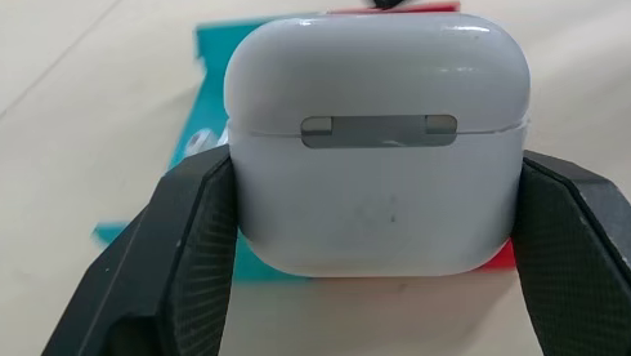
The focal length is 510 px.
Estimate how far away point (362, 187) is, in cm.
8.7
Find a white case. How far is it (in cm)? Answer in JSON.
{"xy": [375, 143], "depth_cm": 8.5}
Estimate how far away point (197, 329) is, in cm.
6.7
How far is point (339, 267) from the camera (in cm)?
9.2
